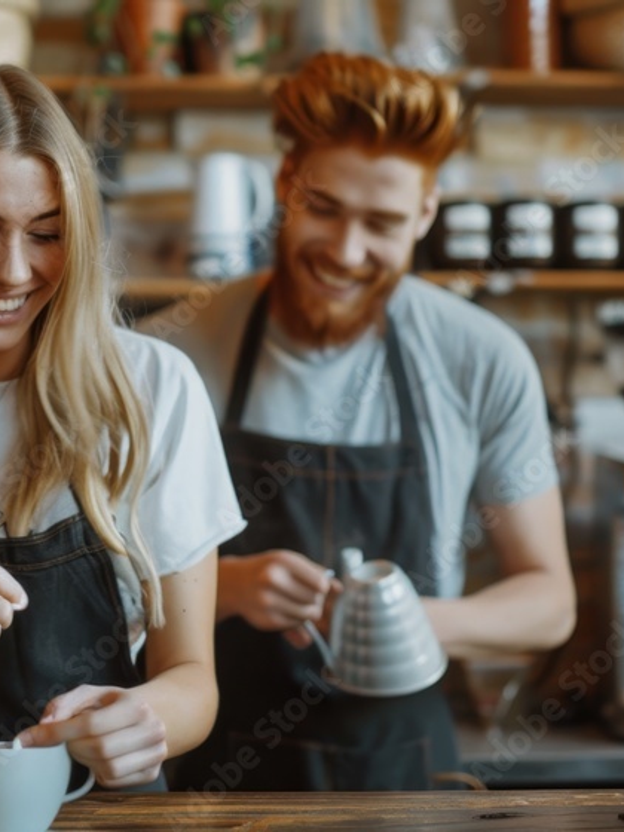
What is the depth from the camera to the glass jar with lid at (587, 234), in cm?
265.0
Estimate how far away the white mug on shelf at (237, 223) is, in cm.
266.6
